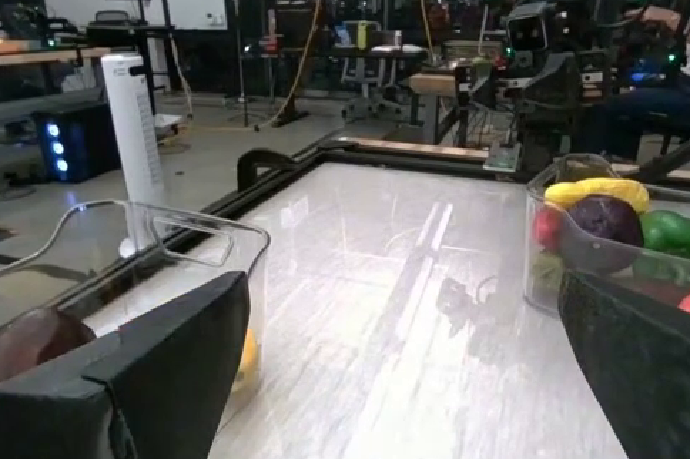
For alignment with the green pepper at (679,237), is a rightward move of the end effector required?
Yes.
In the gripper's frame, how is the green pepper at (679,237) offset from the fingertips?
Right: 0.261 m; down: 0.097 m; forward: 0.267 m.
